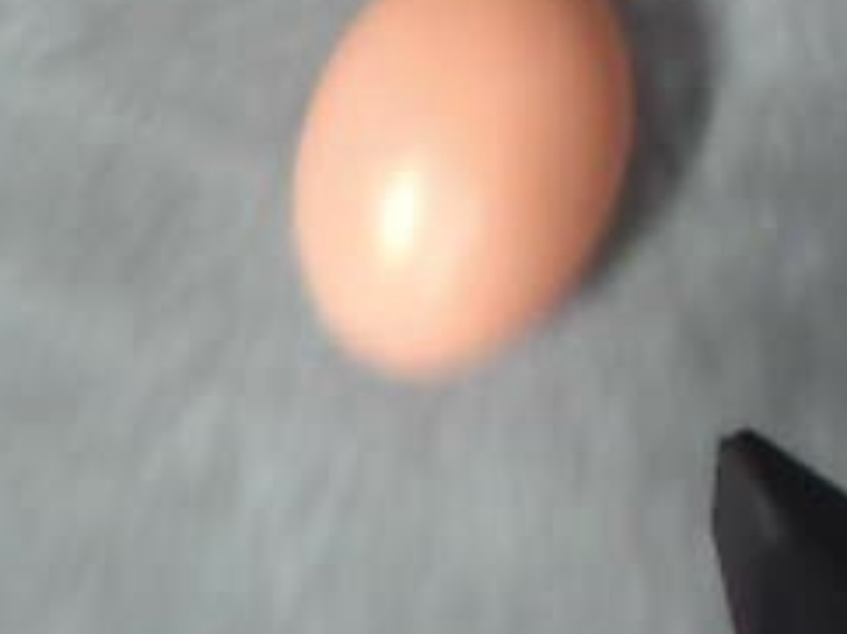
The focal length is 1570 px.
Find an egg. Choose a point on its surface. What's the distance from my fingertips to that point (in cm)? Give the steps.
Where the fingertips would meet: at (341, 490), depth ≈ 12.3 cm
Egg: at (467, 134), depth ≈ 19.7 cm
Ahead = object depth − fingertip depth = 19.7 − 12.3 = 7.4 cm
Right of the fingertips ≈ 1.6 cm
Down from the fingertips ≈ -2.7 cm
Straight-line distance = √(ahead² + right² + down²) = √(7.4² + 1.6² + (-2.7)²) = 8.0 cm
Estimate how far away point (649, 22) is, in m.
0.230
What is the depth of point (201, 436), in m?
0.239
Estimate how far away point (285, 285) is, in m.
0.240
